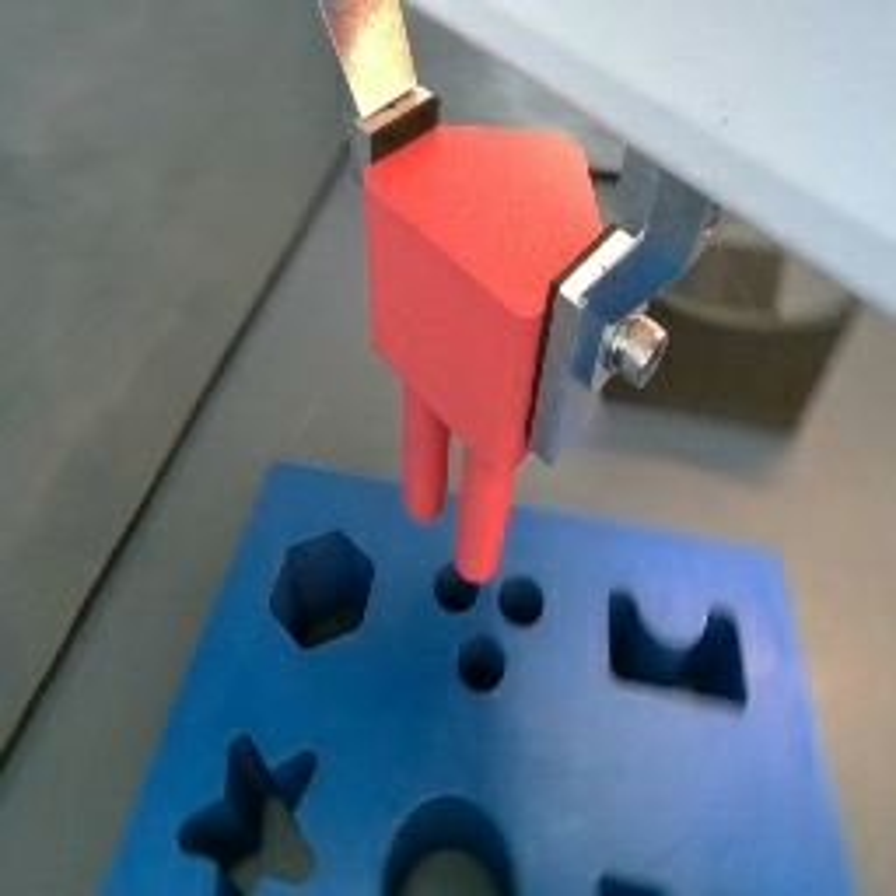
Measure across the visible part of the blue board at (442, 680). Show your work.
Actual size ≈ 23.0 cm
Edge pixels: (187, 680), (803, 680)
Size in the image = 803 - 187 = 616 px
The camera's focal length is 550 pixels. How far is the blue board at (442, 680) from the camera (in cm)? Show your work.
Distance from the camera = focal length × actual size / size in the image = 550 × 23.0 / 616 = 20.5 cm
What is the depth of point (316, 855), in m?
0.173
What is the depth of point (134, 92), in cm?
36.2
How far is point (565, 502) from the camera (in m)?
0.312
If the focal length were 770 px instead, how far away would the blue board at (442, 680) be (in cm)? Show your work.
Distance from the camera = focal length × actual size / size in the image = 770 × 23.0 / 616 = 28.8 cm
